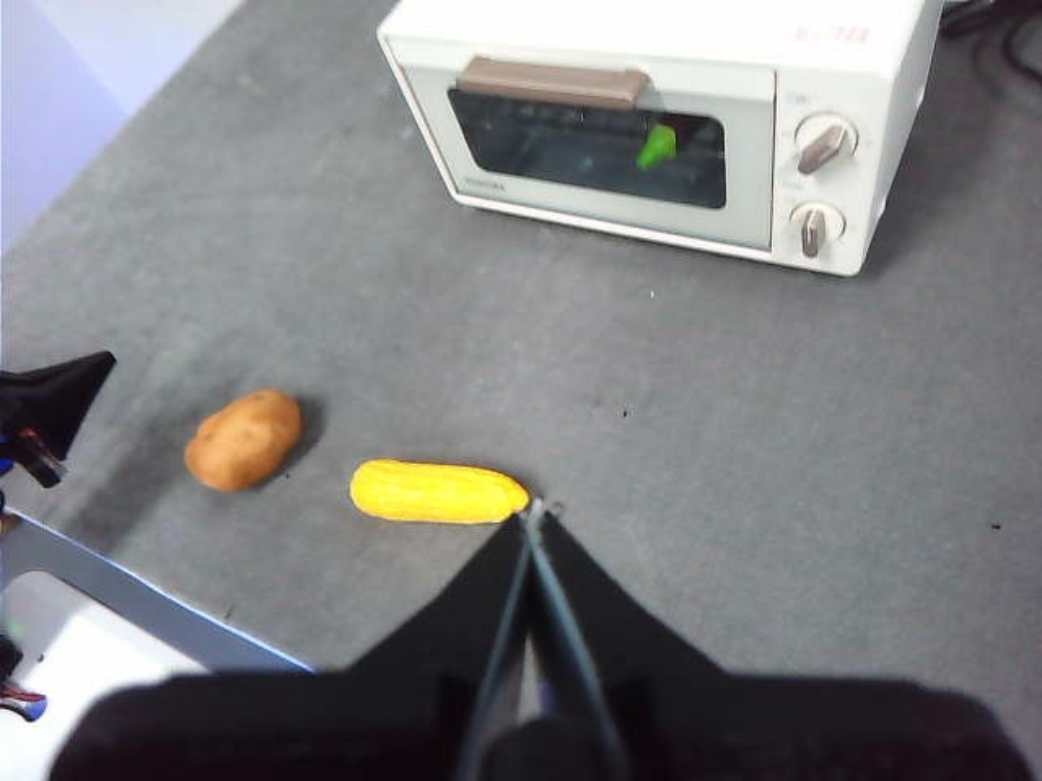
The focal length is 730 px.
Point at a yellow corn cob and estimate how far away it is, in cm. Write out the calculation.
Pixel: (388, 488)
Endpoints: (350, 486), (527, 501)
Apparent size = √((527 - 350)² + (501 - 486)²) = 178 px
Actual size ≈ 13.2 cm
Distance = focal length × actual size / apparent size = 730 × 13.2 / 178 = 54.1 cm
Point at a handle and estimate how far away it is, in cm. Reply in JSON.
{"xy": [591, 88], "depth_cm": 46.9}
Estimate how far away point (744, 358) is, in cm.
56.0
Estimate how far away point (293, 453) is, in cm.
61.1
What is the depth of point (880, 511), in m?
0.48
